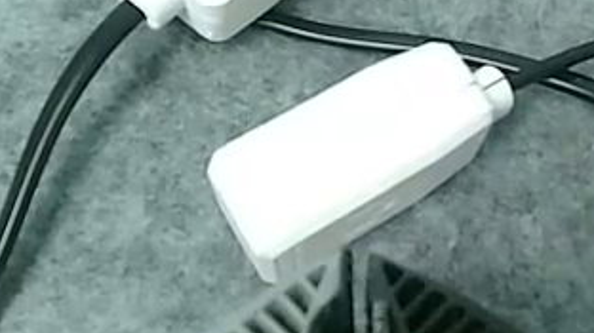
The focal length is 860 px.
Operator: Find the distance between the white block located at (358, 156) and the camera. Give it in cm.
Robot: Close to 12.6 cm.
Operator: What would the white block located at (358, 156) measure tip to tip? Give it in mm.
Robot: Best guess, 42 mm.
